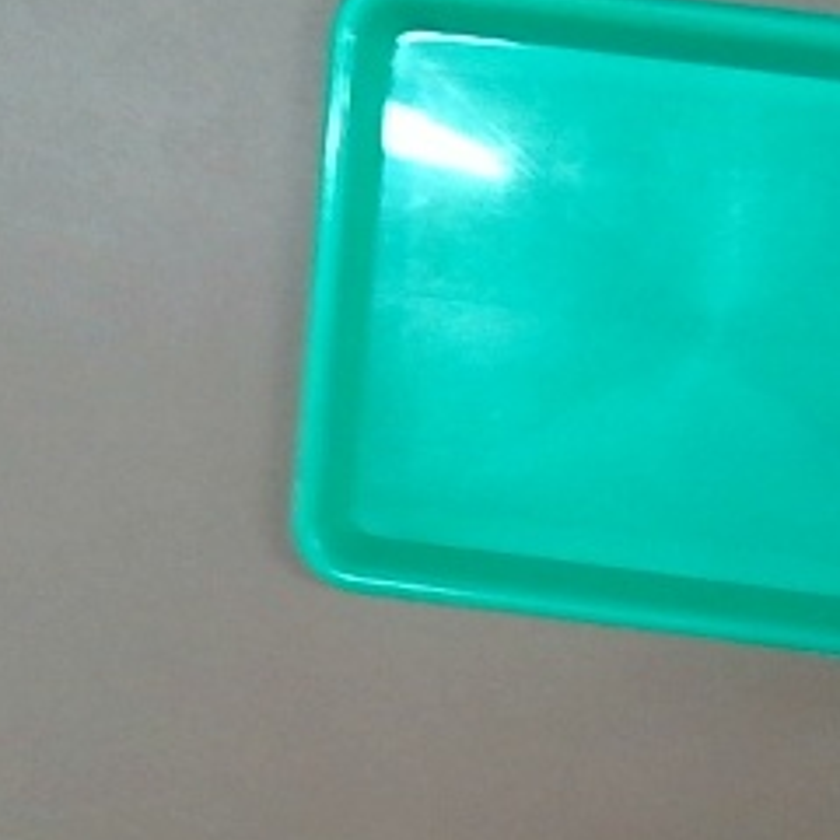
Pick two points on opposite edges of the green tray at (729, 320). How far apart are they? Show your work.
True size ≈ 25.1 cm
Edge pixels: (694, 630), (770, 12)
Size in pixels = sqrt((770 - 694)^2 + (630 - 12)^2) = 623 px
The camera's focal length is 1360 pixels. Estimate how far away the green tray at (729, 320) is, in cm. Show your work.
Distance from the camera = focal length * true size / size in pixels = 1360 * 25.1 / 623 = 54.8 cm
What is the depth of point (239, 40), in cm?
55.5
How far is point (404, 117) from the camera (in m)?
0.558
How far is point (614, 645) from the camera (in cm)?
60.9
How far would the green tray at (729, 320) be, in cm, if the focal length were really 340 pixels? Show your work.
Distance from the camera = focal length * true size / size in pixels = 340 * 25.1 / 623 = 13.7 cm
